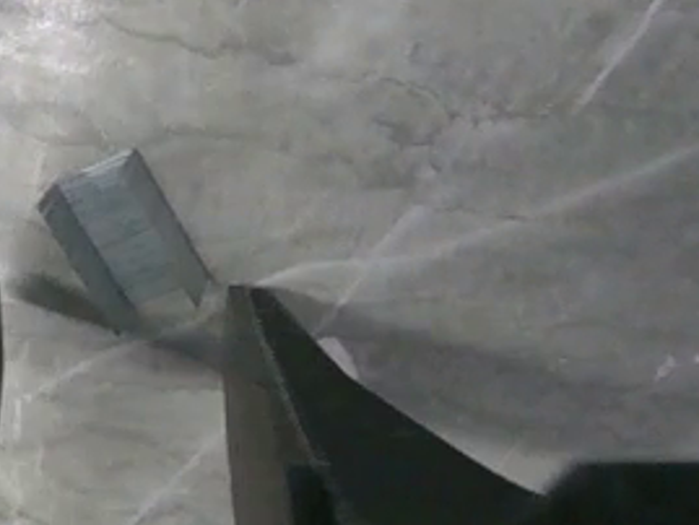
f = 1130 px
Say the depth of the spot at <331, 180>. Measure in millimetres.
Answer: ~143 mm
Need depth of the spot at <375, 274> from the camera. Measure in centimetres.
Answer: ~15.0 cm
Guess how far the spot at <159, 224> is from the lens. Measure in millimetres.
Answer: ~147 mm
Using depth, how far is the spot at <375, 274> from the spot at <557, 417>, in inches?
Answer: ~1.3 in
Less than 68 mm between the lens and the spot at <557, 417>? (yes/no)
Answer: no
